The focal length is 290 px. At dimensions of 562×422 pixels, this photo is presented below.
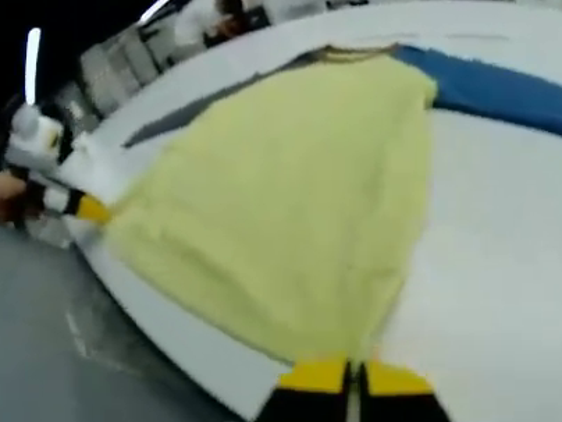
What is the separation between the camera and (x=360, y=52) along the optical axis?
0.404 metres

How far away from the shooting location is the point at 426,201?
16.0cm

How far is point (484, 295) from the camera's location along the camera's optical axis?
10.6 centimetres

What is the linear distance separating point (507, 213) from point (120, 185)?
1.585 ft

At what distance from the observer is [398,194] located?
0.168 m

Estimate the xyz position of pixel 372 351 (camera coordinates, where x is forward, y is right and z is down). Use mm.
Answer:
(113, 38, 62)

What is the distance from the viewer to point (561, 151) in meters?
0.136

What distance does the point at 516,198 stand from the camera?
0.132 m

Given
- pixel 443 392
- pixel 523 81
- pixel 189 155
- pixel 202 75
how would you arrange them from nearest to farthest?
pixel 443 392 → pixel 523 81 → pixel 189 155 → pixel 202 75

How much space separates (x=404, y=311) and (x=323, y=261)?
0.055 metres

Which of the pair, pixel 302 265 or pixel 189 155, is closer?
pixel 302 265

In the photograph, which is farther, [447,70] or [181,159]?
[181,159]

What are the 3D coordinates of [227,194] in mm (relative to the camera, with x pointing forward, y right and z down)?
(251, -47, -14)

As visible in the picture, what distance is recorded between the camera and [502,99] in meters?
0.196

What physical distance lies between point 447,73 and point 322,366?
318 mm

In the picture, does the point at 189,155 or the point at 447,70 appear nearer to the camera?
the point at 447,70

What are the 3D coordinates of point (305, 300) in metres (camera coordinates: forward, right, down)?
(0.149, 0.012, 0.047)

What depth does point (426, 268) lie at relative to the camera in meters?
0.131

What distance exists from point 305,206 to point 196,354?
11.9cm

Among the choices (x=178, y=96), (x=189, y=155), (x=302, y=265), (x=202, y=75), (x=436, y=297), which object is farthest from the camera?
(x=202, y=75)

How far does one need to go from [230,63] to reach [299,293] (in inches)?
31.87

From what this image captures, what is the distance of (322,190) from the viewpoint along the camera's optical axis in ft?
0.669

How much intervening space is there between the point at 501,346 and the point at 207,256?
0.187 metres
